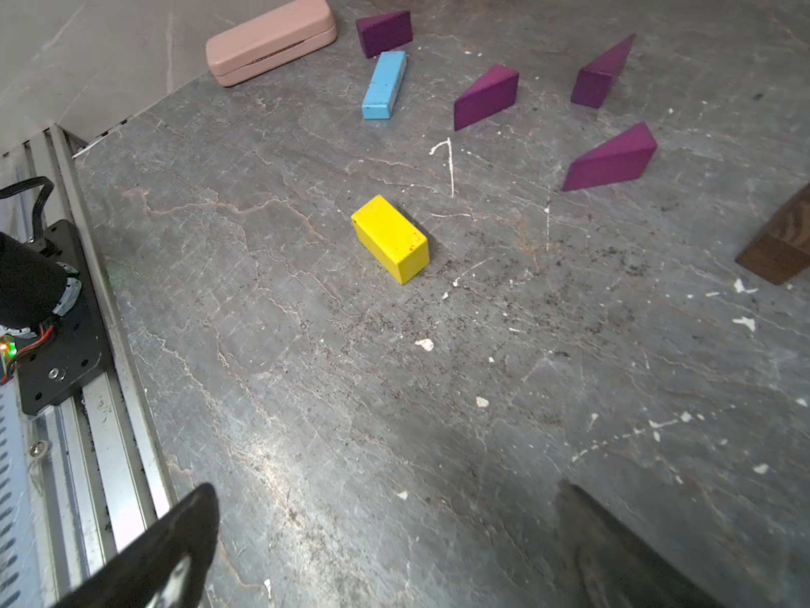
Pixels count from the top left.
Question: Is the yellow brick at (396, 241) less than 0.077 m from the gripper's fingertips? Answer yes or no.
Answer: No

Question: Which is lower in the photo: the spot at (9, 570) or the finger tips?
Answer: In the photo, the spot at (9, 570) appears lower than the finger tips.

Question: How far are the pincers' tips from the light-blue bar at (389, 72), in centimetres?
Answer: Straight-line range from the fingertips to the light-blue bar at (389, 72): 38.5 cm.

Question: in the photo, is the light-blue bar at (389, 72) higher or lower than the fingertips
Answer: The light-blue bar at (389, 72) is higher in the photo.

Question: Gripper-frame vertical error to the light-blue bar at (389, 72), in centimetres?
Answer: The up/down move of the end effector in its own frame that lines it up with the light-blue bar at (389, 72) is 13.1 cm up.

